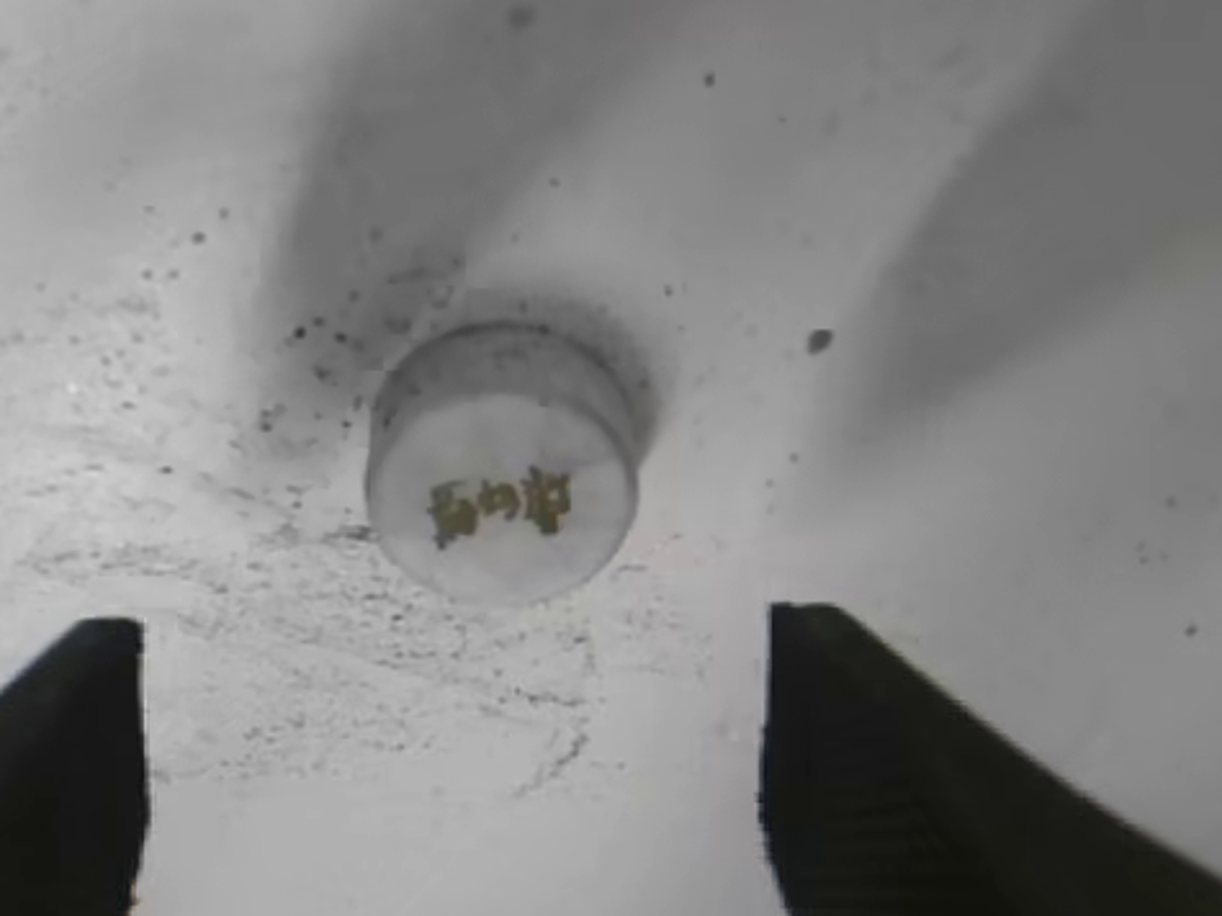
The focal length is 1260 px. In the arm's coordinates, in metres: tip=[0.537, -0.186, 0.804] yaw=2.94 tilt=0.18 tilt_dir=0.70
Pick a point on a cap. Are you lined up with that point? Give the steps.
Cap: pixel (502, 461)
Where the gripper would land: (476, 587)
Offset right in the image: about 0.003 m
Offset up in the image: about 0.017 m
Image right, in the arm's axes = (cos(yaw), sin(yaw)) = (cos(2.94), sin(2.94)) = (-0.980, 0.200)
Image up, in the arm's axes = (-sin(yaw), cos(yaw)) = (-0.200, -0.980)
Move = offset right * image right + offset up * image up = 0.003 * (-0.980, 0.200) + 0.017 * (-0.200, -0.980) = (-0.006, -0.016) m
Goal = tip + move = (0.537, -0.186) + (-0.006, -0.016) = (0.531, -0.202) m
Length of the move = sqrt((-0.006)^2 + (-0.016)^2) = 0.017 m
Lined up (within 0.02 m)? 0.017 < 0.02, so yes
